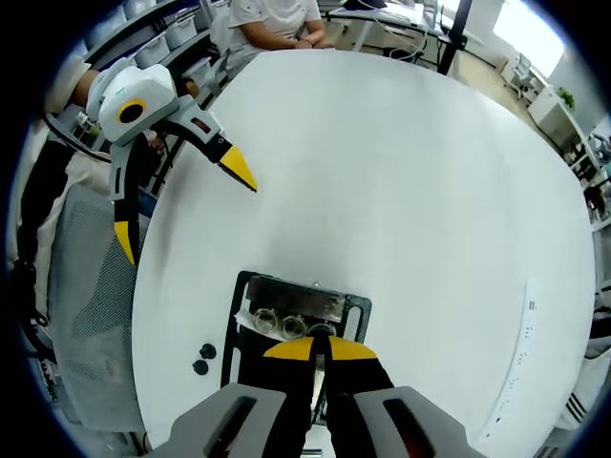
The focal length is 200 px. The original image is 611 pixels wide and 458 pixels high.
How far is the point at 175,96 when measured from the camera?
0.370 ft

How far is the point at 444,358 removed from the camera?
170mm

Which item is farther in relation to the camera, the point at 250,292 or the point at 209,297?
the point at 209,297

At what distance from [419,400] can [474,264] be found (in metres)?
0.219

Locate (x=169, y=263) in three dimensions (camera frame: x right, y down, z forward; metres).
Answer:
(-0.192, 0.028, 0.216)

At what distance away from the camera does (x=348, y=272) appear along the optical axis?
0.660 feet

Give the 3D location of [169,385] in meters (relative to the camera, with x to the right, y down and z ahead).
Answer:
(-0.208, 0.204, 0.176)

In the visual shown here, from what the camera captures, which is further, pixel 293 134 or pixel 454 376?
pixel 293 134

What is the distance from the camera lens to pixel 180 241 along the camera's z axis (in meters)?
0.221

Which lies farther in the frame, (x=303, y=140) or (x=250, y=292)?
(x=303, y=140)

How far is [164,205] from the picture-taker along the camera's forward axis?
237mm

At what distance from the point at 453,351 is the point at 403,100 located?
380 mm

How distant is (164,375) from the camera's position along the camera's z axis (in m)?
0.180

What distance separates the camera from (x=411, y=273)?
0.196 m

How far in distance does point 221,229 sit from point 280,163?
0.352 feet

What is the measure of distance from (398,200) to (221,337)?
25.4 centimetres

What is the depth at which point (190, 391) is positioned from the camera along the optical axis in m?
0.175
